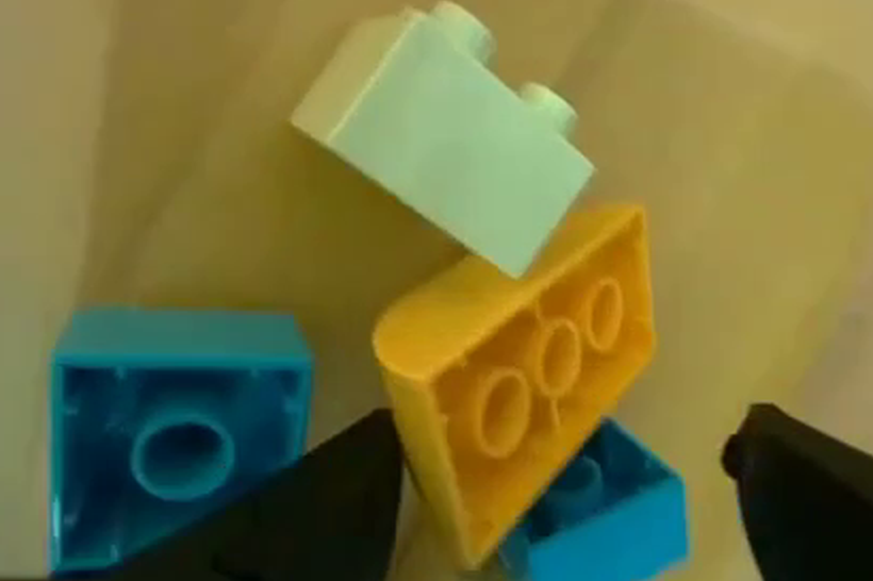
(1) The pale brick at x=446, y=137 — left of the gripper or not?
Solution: Yes.
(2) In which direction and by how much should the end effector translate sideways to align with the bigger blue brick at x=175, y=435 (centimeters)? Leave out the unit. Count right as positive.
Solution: -6
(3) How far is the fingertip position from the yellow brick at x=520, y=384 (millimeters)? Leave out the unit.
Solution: 17
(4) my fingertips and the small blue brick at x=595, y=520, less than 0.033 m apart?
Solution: Yes.
